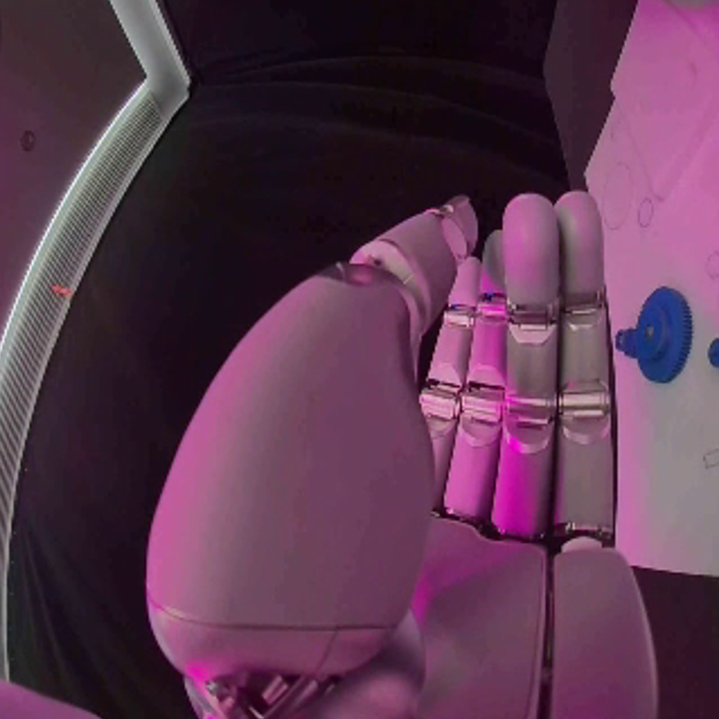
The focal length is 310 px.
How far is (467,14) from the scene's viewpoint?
71.6 cm

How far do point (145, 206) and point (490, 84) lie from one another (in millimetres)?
1332

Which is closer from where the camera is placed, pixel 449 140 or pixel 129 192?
pixel 449 140

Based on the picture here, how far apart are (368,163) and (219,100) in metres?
0.885

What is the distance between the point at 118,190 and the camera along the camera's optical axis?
3.539 feet

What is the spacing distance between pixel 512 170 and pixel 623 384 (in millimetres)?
646

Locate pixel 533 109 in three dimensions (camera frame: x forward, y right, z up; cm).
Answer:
(72.2, 52.5, 61.2)

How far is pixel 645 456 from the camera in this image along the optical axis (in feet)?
0.602

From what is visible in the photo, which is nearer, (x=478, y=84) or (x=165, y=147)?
(x=478, y=84)

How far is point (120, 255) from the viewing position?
3.173 ft

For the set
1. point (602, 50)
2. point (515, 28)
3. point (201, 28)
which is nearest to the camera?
point (602, 50)

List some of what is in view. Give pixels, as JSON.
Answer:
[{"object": "gear", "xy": [663, 332]}]

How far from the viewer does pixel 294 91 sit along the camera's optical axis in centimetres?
99.3

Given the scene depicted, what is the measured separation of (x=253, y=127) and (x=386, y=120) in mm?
512

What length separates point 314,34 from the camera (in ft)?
3.161

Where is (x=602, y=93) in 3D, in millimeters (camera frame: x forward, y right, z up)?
(241, 292, 256)

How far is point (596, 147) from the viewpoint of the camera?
0.275 m

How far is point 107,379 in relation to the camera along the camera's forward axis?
32.02 inches
